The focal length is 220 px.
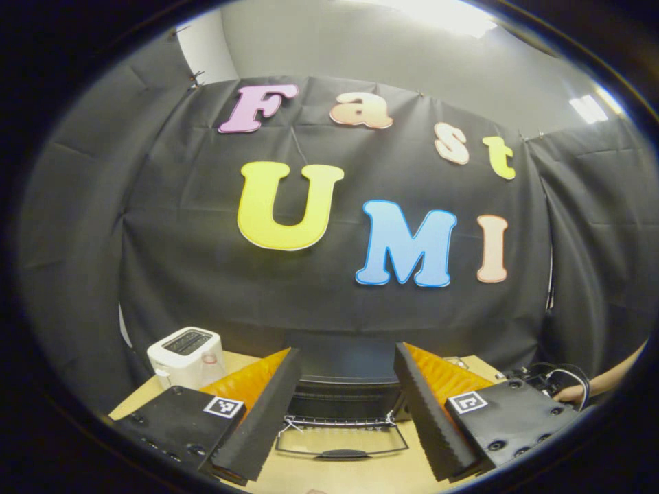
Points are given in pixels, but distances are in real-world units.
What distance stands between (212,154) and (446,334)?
46.44 inches

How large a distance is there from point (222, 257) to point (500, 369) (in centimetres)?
138.3

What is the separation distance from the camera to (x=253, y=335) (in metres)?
0.670

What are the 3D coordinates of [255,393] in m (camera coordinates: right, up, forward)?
(-0.039, -0.082, 0.082)

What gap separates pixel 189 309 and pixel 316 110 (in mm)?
990

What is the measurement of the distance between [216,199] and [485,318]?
115.4cm

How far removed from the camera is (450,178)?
73.0 cm

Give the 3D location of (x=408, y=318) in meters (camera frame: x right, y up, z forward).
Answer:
(0.270, -0.282, 0.688)

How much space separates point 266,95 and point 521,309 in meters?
1.630

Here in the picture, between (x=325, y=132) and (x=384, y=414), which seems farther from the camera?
(x=325, y=132)

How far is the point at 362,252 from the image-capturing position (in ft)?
2.275

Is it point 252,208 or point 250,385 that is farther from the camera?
point 252,208

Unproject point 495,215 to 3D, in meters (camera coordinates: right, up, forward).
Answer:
(0.701, 0.160, 0.730)

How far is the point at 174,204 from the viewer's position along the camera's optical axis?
64.7 cm

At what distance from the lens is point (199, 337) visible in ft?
1.575

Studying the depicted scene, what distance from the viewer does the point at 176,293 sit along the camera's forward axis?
64.4 centimetres

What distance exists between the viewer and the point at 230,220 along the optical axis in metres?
0.667

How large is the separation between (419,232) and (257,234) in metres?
0.536

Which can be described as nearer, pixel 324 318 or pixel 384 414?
pixel 384 414

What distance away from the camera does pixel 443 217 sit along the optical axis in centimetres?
70.9

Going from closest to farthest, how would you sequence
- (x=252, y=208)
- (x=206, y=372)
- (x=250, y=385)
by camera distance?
(x=250, y=385) < (x=206, y=372) < (x=252, y=208)

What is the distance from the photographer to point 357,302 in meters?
0.684

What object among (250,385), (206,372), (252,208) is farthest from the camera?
(252,208)
